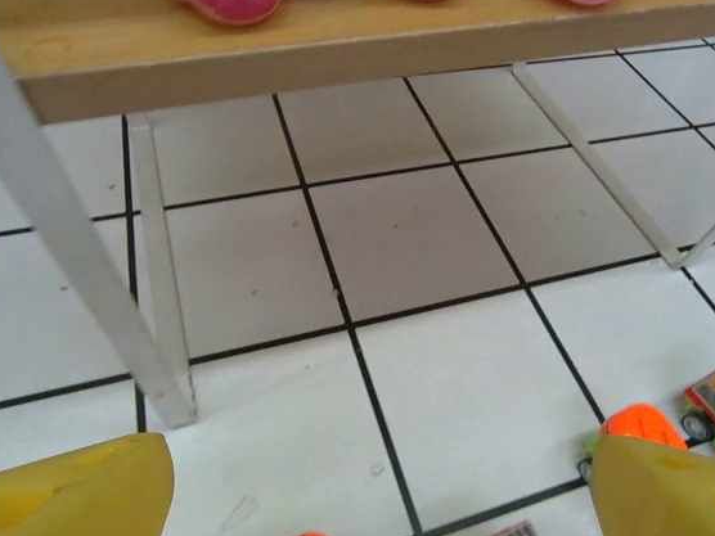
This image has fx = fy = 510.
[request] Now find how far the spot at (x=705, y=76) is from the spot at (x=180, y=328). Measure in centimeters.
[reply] 46.0 cm.
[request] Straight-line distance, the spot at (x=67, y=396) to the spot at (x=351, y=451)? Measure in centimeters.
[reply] 12.7 cm.
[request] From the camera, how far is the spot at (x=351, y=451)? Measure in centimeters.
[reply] 21.7 cm.
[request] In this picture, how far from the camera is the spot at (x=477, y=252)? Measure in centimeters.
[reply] 28.8 cm.
